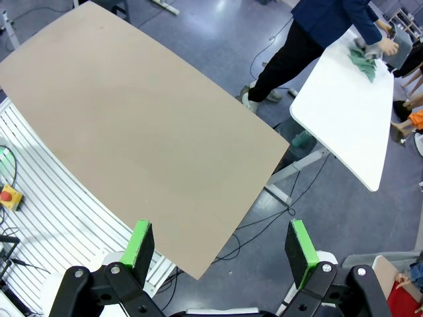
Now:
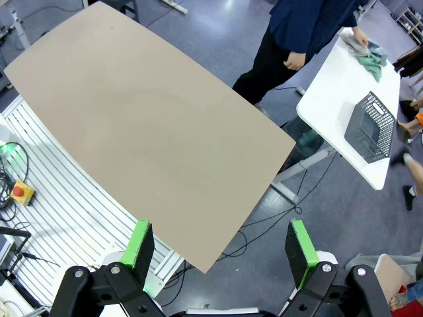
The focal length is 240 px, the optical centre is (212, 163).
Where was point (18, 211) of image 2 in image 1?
[7, 216]
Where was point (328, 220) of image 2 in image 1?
[322, 221]
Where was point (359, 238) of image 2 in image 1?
[353, 239]
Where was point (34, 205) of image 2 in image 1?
[22, 210]
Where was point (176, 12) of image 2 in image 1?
[168, 13]
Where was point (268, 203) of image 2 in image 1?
[261, 205]
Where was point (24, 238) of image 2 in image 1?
[13, 244]
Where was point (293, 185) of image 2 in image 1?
[286, 187]
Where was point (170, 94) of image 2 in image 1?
[160, 95]
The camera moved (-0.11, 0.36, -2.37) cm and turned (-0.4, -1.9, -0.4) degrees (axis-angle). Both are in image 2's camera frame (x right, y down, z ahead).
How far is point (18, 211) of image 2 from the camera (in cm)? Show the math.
In image 1: (7, 216)
Lens distortion: too large to triangulate
Estimated depth ≈ 71.0 cm
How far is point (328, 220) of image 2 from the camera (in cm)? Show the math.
In image 1: (322, 221)
Lens distortion: too large to triangulate
Estimated depth ≈ 184.1 cm
